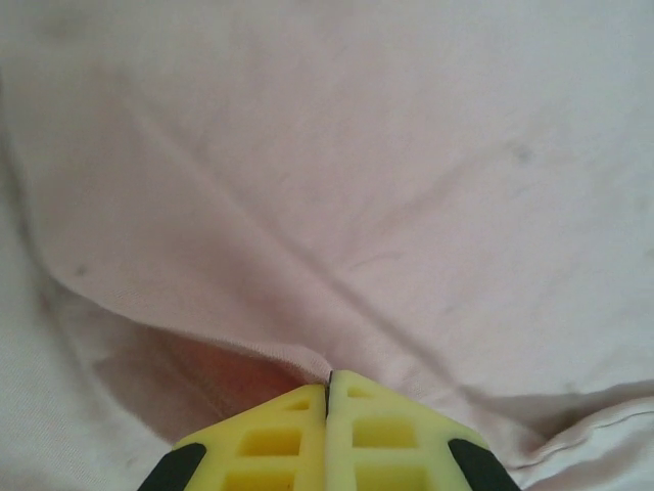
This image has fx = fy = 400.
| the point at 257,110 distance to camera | 0.143m. |
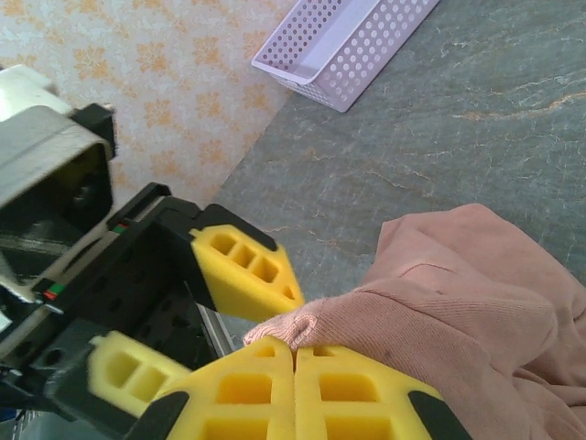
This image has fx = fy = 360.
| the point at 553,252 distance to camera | 0.277m. |
